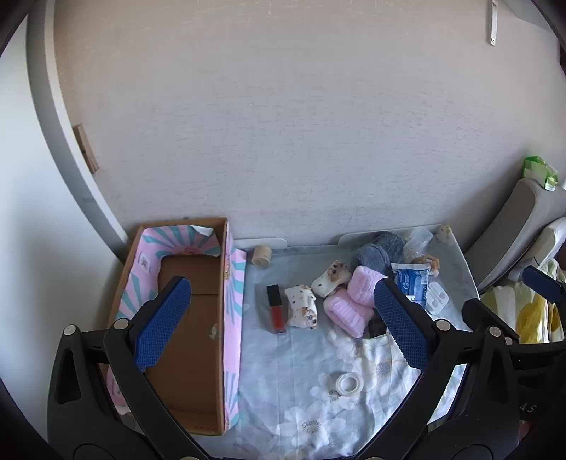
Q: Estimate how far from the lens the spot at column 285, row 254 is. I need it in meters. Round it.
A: About 0.43 m from the camera.
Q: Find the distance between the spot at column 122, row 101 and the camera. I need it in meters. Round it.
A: 0.18 m, roughly.
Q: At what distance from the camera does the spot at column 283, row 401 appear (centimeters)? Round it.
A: 26 cm.
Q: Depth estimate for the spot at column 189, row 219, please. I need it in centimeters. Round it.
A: Estimated at 35 cm.
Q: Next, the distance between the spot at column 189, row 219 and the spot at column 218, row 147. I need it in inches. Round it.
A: Close to 6 in.
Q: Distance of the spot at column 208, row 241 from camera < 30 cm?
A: no
